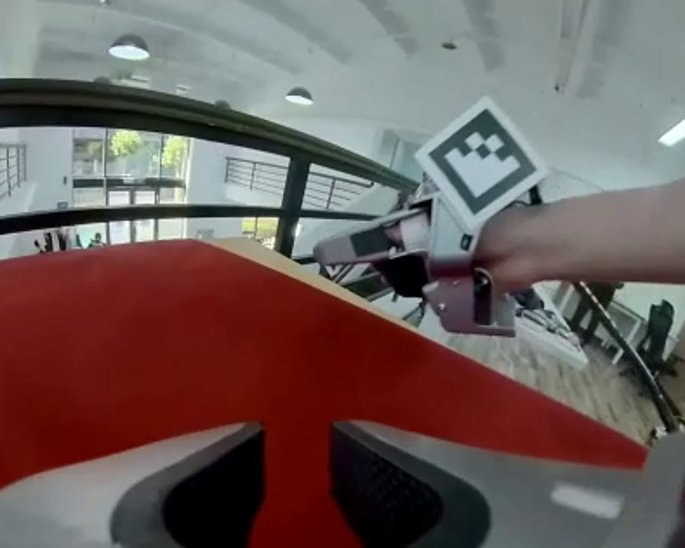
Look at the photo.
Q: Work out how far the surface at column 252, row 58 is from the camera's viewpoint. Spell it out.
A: Sixteen feet.
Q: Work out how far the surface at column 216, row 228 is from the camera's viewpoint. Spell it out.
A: Twenty-seven feet.
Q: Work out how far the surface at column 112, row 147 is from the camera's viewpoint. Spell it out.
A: Sixteen feet.
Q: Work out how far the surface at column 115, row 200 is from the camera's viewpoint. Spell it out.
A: Nineteen feet.
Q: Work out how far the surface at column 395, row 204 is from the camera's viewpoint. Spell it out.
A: Sixteen feet.
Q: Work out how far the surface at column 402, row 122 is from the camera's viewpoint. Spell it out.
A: Sixteen feet.
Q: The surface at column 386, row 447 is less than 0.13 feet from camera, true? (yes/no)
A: No.
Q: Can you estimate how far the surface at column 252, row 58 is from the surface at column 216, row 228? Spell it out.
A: Eighteen feet.
